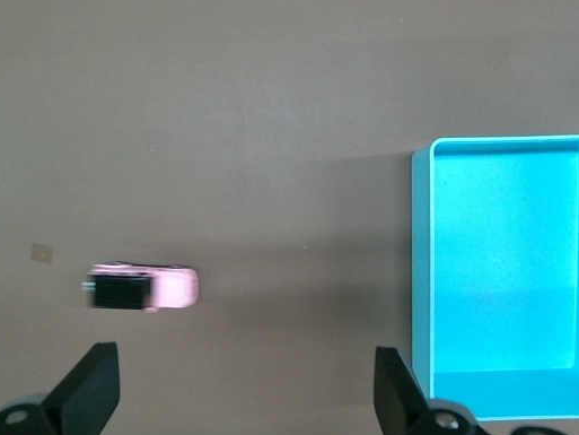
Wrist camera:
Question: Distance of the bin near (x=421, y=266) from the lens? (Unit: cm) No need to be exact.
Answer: 52

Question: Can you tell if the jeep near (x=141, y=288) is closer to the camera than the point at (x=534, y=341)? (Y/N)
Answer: Y

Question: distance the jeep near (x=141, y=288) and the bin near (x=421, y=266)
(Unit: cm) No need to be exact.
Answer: 33

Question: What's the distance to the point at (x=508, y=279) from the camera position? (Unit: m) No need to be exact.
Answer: 0.58

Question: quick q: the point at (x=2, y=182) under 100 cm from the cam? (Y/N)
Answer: Y

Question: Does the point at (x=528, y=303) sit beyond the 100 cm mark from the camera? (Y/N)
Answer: N

